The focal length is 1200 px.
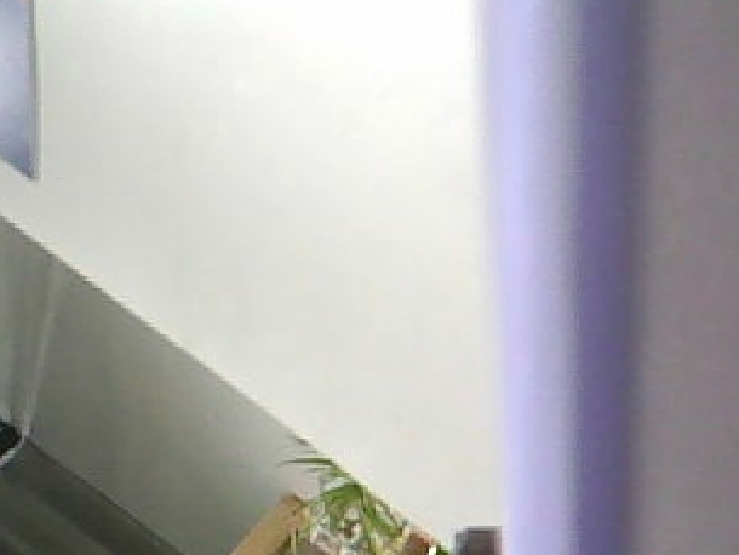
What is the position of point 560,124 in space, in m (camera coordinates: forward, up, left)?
(0.079, 0.010, -0.013)

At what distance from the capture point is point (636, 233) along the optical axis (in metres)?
0.23

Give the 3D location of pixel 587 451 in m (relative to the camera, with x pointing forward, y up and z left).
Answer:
(0.080, -0.012, -0.015)

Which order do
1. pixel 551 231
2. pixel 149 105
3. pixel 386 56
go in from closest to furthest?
pixel 551 231 → pixel 386 56 → pixel 149 105

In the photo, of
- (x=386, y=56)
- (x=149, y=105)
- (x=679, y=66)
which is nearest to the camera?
(x=679, y=66)

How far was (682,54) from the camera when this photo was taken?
274 mm

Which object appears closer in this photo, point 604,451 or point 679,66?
point 604,451

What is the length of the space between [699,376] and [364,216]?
3.509ft

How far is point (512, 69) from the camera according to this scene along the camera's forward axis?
7.7cm

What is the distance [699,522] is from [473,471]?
4.210 ft

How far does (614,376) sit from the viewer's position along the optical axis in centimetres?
9.3

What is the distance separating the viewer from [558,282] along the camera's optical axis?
0.245 ft

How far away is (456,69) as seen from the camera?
1.13 m

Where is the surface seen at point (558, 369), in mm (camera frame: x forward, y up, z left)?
(75, -6, -12)

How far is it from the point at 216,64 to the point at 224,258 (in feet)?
1.09

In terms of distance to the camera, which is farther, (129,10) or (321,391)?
(321,391)

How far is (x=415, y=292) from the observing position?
4.581 ft

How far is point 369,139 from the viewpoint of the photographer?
1268 mm

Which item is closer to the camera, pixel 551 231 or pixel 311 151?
pixel 551 231

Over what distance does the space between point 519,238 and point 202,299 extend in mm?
1648

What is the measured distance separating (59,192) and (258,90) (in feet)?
1.69

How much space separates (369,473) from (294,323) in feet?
0.95

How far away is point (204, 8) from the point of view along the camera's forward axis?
1.29m
